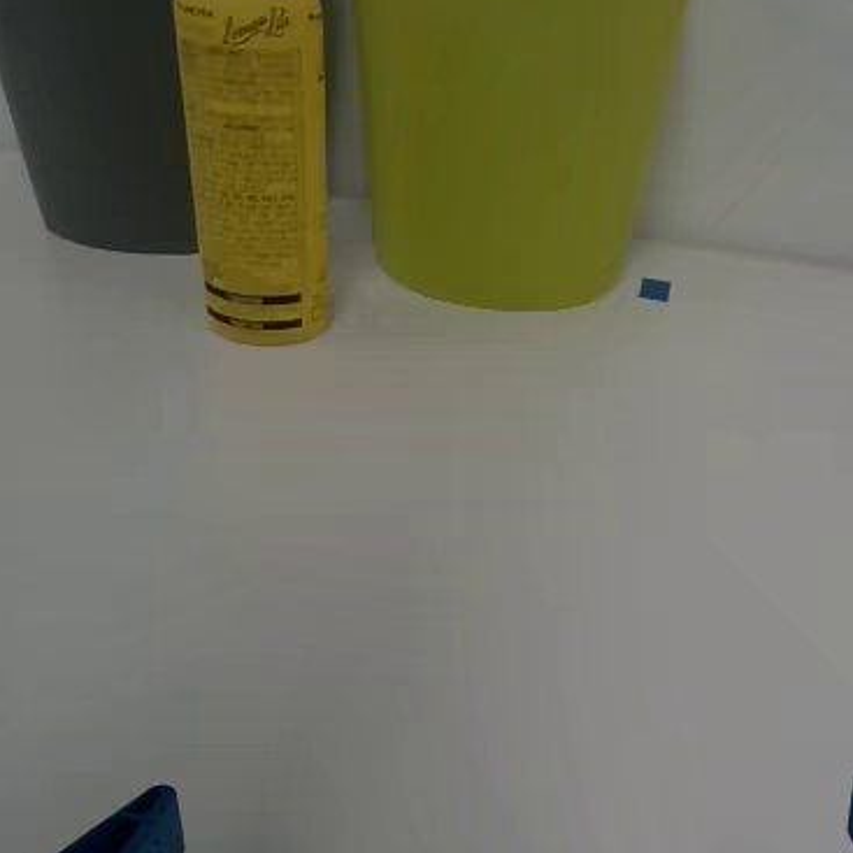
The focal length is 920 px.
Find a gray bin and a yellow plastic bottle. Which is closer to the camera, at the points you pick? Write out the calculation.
Gray bin: at (103, 29), depth ≈ 47.3 cm
Yellow plastic bottle: at (252, 133), depth ≈ 40.4 cm
Depths: 40.4 < 47.3
Closer: yellow plastic bottle
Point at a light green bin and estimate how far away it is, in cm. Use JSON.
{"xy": [514, 47], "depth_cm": 44.3}
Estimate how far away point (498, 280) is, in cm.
52.5
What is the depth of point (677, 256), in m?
0.656
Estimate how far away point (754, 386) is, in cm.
48.5
